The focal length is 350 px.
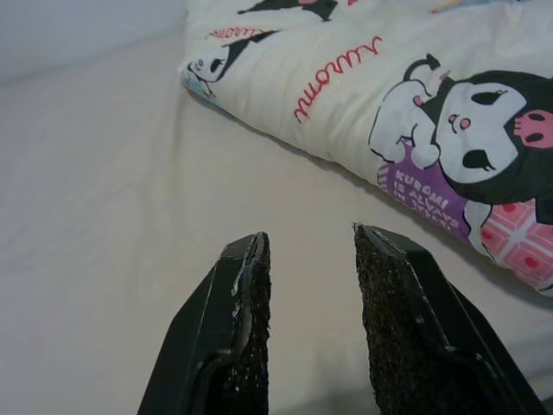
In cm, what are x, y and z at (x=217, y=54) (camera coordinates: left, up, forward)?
(9.3, 23.0, 53.0)

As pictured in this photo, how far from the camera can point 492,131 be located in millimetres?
296

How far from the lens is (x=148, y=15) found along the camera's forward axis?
2.852ft

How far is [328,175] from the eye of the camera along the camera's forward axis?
1.521 ft

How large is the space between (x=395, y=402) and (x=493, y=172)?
0.27 m

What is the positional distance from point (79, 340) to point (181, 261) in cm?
14.0

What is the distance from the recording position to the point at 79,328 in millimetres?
408

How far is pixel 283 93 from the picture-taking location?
0.46m

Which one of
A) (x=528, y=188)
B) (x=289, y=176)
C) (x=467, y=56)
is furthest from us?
(x=289, y=176)

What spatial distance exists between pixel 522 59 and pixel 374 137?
16.2 cm

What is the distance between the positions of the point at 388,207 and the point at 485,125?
5.56 inches

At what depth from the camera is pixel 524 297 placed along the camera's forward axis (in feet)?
1.06

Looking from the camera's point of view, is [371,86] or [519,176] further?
[371,86]

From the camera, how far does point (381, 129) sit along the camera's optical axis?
358 millimetres

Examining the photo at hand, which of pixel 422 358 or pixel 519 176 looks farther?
pixel 519 176

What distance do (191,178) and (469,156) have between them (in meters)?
0.37

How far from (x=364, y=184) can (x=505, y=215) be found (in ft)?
0.59

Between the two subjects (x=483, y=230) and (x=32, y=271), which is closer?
(x=483, y=230)

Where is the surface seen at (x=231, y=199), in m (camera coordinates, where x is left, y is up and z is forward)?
(0.065, 0.011, 0.480)

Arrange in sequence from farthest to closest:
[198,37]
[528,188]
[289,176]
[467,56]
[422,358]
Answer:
[198,37], [289,176], [467,56], [528,188], [422,358]

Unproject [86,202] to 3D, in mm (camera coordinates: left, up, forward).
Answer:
(301, 7, 549)

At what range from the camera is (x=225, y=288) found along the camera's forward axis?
0.07 meters

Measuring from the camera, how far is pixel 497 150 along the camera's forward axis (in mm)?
291
